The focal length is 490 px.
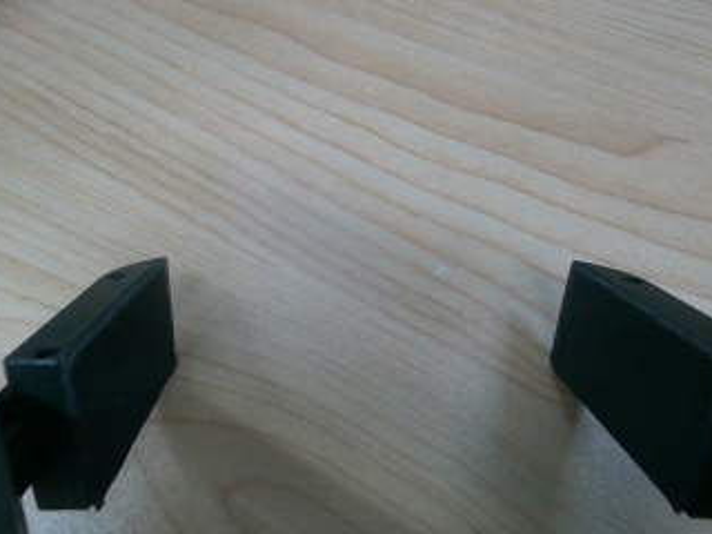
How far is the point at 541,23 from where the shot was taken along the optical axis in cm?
15.8

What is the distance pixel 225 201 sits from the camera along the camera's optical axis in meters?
0.121

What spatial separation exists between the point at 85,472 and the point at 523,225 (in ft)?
0.349

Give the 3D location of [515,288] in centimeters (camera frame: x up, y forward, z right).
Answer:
(-0.5, 11.6, 3.7)

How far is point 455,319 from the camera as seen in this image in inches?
4.39

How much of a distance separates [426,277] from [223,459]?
2.35 inches

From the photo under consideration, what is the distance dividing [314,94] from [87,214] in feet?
0.230

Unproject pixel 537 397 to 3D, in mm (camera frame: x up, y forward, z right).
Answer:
(-27, 105, 38)

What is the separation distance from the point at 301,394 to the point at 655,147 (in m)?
0.116

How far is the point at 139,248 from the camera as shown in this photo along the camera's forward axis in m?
0.113

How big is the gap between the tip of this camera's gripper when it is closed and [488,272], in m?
0.033

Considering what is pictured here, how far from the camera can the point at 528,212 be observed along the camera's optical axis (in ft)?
0.413

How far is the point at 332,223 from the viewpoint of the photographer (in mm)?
120

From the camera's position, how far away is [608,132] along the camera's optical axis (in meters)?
0.139

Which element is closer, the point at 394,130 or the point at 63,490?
the point at 63,490

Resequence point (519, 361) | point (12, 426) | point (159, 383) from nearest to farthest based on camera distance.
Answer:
point (12, 426) < point (159, 383) < point (519, 361)

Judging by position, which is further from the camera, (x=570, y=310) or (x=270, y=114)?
(x=270, y=114)

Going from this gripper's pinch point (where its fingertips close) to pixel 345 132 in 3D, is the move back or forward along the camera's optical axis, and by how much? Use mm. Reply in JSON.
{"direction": "forward", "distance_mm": 21}

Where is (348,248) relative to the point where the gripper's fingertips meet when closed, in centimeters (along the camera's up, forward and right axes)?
(1.1, 0.5, -0.1)

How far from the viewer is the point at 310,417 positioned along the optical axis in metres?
0.099

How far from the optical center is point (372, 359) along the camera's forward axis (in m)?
0.106

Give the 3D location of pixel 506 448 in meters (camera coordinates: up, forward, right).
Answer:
(-0.037, 0.100, 0.030)

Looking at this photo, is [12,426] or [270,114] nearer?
[12,426]

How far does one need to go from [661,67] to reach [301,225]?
121mm

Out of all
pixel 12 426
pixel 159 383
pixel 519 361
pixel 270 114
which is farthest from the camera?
pixel 270 114

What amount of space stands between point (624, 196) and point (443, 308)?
0.059 metres

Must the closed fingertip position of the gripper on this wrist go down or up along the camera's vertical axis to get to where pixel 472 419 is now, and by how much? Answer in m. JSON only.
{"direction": "down", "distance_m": 0.025}
